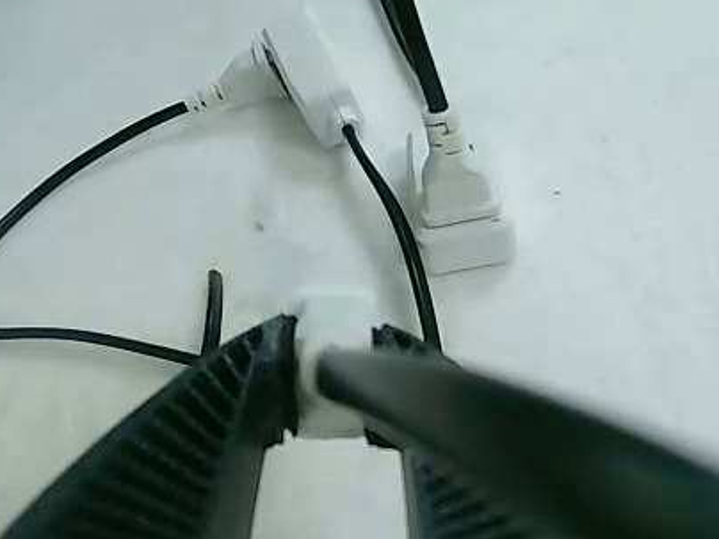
Query: i need the depth for the spot at [36, 61]
A. 37 cm B. 19 cm
Result: A.
Query: Tell me the distance between the spot at [522, 205] and the spot at [605, 20].
A. 4 cm B. 18 cm C. 2 cm D. 8 cm
Result: D.
Query: between the spot at [673, 337] and the spot at [278, 294] which is further from camera
A. the spot at [673, 337] B. the spot at [278, 294]
Result: B.
Query: Can you measure the spot at [36, 61] to the spot at [317, 134]?
A. 16 cm B. 4 cm C. 8 cm
Result: A.
